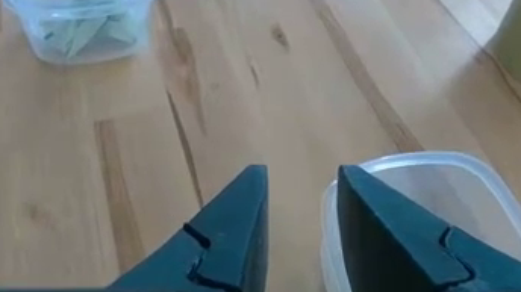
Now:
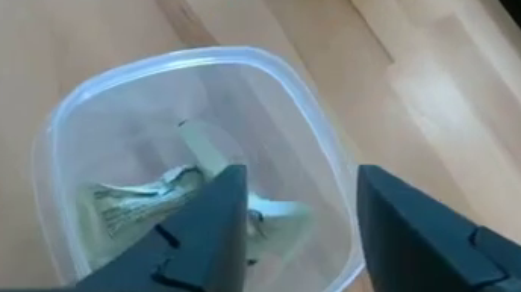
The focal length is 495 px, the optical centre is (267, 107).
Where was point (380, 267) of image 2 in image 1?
on the gripper
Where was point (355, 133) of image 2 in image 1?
out of view
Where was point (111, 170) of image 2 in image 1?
hidden
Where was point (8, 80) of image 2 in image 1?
[283, 169]
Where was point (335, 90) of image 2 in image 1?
out of view
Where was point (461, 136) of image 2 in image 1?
out of view
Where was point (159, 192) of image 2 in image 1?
hidden
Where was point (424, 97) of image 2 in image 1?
out of view
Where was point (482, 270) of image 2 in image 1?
on the gripper
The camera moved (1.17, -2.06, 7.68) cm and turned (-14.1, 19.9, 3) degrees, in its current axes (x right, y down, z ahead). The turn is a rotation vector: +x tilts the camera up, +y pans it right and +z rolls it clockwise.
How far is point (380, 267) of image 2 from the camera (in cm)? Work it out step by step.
In image 1: it moves with the camera, so can't triangulate
Depth ≈ 9.3 cm
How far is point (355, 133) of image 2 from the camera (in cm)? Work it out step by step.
In image 1: out of view, so can't triangulate
Depth ≈ 23.9 cm
